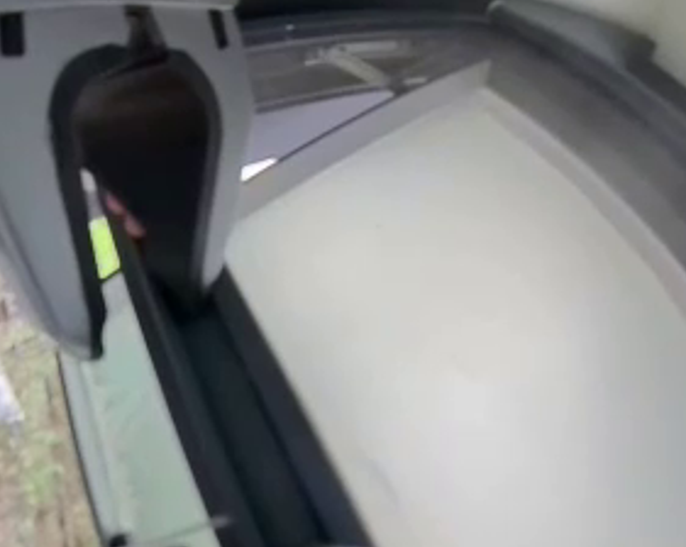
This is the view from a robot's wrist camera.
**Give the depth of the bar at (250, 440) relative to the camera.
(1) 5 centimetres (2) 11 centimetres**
2

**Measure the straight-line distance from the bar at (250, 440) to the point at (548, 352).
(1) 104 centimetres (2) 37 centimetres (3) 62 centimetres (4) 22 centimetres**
2

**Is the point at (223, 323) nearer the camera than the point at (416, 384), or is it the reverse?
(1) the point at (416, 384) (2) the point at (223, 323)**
2

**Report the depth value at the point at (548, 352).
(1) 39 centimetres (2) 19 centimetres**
1

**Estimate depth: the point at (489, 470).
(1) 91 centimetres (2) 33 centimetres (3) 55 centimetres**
2

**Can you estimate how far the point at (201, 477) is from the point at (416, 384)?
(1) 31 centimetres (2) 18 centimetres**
1

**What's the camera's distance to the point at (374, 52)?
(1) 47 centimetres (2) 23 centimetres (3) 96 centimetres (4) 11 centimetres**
1

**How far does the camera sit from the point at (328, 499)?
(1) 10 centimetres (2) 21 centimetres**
1

